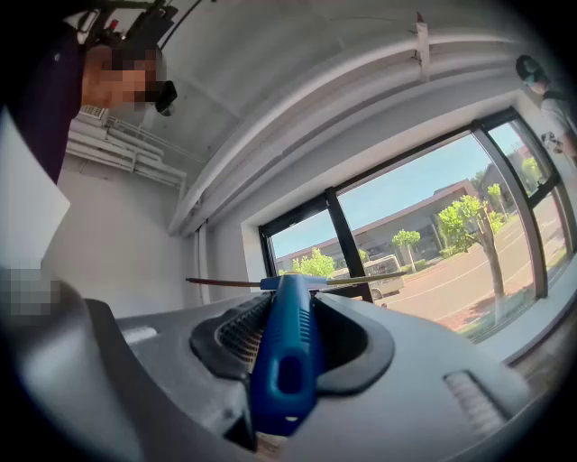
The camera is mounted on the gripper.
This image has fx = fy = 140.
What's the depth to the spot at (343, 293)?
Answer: 0.88 m.
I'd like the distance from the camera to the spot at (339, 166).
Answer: 0.84 m.
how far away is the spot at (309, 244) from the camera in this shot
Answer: 1.20 m.
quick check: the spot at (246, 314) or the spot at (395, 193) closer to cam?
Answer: The spot at (246, 314).
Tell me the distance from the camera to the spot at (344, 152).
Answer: 0.79 m.
